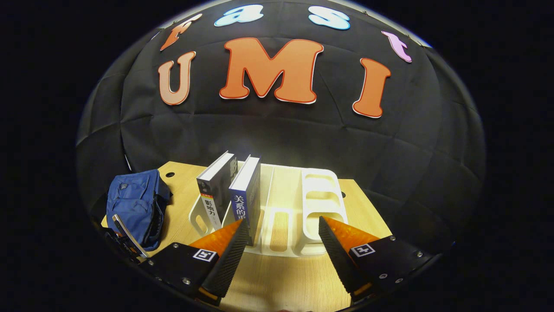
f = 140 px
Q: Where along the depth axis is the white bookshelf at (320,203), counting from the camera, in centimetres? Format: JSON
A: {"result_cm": 31}
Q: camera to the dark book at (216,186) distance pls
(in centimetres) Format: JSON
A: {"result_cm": 25}
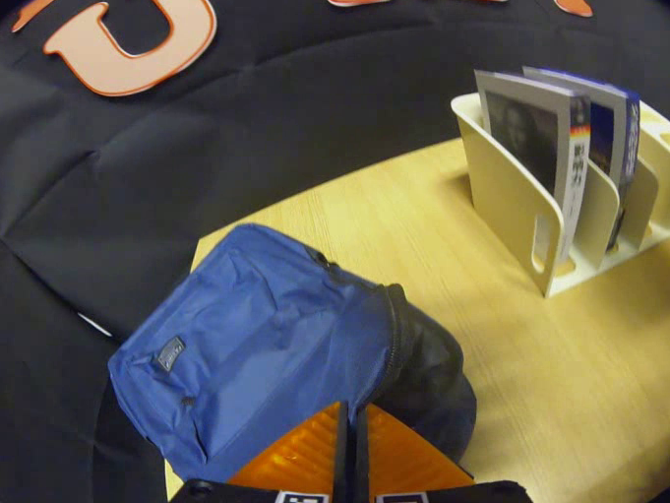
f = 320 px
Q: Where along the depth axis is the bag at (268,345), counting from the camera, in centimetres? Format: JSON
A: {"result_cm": 29}
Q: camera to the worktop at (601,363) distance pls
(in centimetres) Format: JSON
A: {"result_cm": 21}
